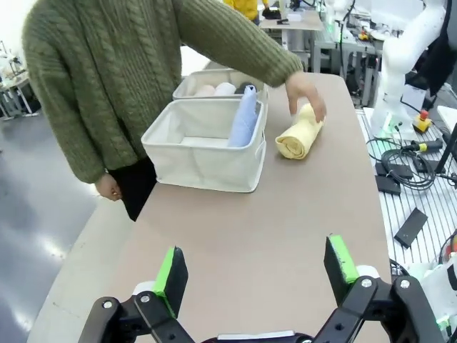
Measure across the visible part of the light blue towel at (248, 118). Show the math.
Actual size: about 5.4 cm
Edges: (236, 114), (256, 121)
Apparent size = sqrt((256 - 236)^2 + (121 - 114)^2) = 21 px
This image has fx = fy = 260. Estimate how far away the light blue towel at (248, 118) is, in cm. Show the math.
Distance from the camera = focal length * actual size / apparent size = 260 * 5.4 / 21 = 66.9 cm
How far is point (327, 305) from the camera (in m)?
0.417
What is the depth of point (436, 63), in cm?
189.2
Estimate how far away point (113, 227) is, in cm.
173.8
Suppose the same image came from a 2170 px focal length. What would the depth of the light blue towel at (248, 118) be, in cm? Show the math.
Distance from the camera = focal length * actual size / apparent size = 2170 * 5.4 / 21 = 558.0 cm
